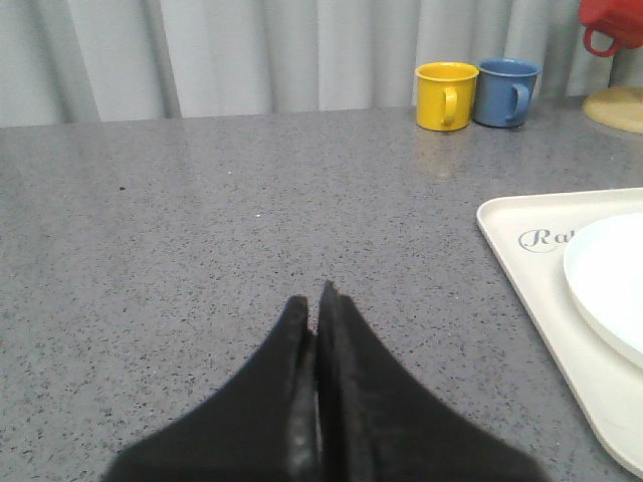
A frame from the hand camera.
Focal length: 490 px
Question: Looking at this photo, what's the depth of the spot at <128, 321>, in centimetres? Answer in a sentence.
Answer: Looking through the camera, the spot at <128, 321> is about 35.5 centimetres away.

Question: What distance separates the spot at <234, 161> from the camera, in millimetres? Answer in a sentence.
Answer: The spot at <234, 161> lies at roughly 577 millimetres from the camera.

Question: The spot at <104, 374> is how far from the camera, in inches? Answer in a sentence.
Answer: The distance from the camera to the spot at <104, 374> is 12.4 inches.

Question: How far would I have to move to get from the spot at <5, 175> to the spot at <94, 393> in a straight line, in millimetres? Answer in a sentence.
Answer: The vector from the spot at <5, 175> to the spot at <94, 393> has a length of 382 millimetres.

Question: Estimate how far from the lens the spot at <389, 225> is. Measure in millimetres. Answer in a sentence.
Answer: The depth of the spot at <389, 225> is 446 millimetres.

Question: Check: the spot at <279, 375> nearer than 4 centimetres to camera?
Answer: No.

